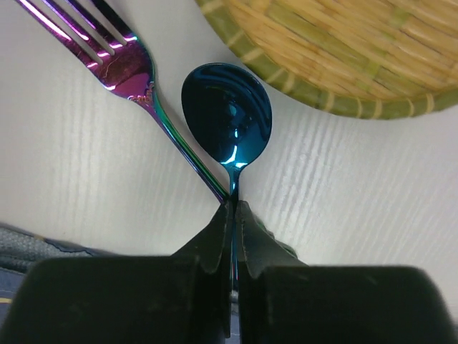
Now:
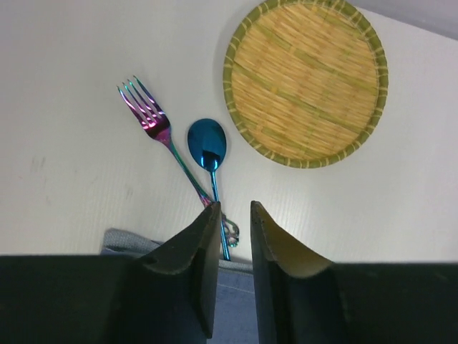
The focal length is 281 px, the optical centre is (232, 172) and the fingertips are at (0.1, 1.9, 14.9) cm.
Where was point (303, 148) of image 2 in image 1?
[373, 67]
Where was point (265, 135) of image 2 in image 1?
[277, 26]
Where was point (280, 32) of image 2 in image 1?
out of view
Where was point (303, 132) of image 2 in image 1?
[380, 20]
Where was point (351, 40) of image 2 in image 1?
out of view
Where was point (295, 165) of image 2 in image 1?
[346, 111]
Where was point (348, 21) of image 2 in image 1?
out of view
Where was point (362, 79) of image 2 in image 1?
out of view
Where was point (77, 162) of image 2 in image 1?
out of view
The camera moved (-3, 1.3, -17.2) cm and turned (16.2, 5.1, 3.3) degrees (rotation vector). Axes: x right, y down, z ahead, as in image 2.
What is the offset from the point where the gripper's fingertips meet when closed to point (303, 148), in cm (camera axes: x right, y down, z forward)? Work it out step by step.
Match in image 1: (373, 67)
Lens distortion: small
Corrected for the turn = (373, 67) rotated by (-16.2, -5.1, -3.3) degrees = (332, 147)
Disparity in x = 332 - 303 = 29 px
Pixels from centre = 332 - 232 = 100 px
Depth = (focal length * move right - pixels from centre * move ahead) / disparity = (281 * (-3) - 100 * (-17.2)) / 29 = (-843 - (-1720)) / 29 = 877 / 29 = 30.2 cm
Right of the camera = (x - centre x) * depth / focal length = (303 - 232) * 30.2 / 281 = 7.6 cm
Down from the camera = (y - centre y) * depth / focal length = (148 - 172) * 30.2 / 281 = -2.6 cm
Offset = (right, down, depth) - fingertips = (7.6, -2.6, 30.2) - (0.1, 1.9, 14.9) = (7.5, -4.5, 15.3) cm
Between the fingers? no
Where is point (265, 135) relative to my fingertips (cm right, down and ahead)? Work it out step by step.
Match in image 1: (277, 26)
Lens distortion: small
Corrected for the turn = (277, 26) rotated by (-16.2, -5.1, -3.3) degrees = (243, 116)
Disparity in x = 243 - 265 = -22 px
Pixels from centre = 243 - 232 = 11 px
Depth = (focal length * move right - pixels from centre * move ahead) / disparity = (281 * (-3) - 11 * (-17.2)) / (-22) = (-843 - (-189.2)) / (-22) = -653.8 / (-22) = 29.7 cm
Right of the camera = (x - centre x) * depth / focal length = (265 - 232) * 29.7 / 281 = 3.5 cm
Down from the camera = (y - centre y) * depth / focal length = (135 - 172) * 29.7 / 281 = -3.9 cm
Offset = (right, down, depth) - fingertips = (3.5, -3.9, 29.7) - (0.1, 1.9, 14.9) = (3.4, -5.8, 14.8) cm
Between the fingers? no
